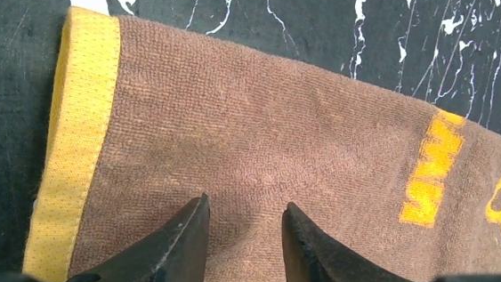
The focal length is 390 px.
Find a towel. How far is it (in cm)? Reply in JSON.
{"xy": [190, 116], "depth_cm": 14.7}
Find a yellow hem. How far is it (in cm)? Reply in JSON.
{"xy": [89, 52], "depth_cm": 12.6}
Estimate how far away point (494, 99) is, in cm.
27.4
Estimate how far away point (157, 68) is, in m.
0.138
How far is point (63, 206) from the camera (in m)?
0.131
